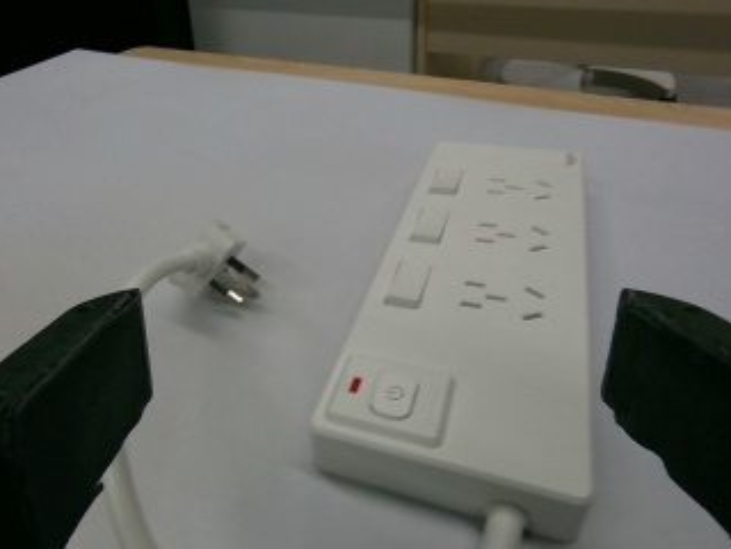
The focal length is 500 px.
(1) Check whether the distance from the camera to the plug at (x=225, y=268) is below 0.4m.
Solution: Yes.
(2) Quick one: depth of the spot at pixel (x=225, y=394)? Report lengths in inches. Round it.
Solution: The depth is 8in.
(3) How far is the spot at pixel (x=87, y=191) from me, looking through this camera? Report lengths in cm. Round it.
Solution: Roughly 34cm.
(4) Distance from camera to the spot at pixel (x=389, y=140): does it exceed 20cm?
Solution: Yes.
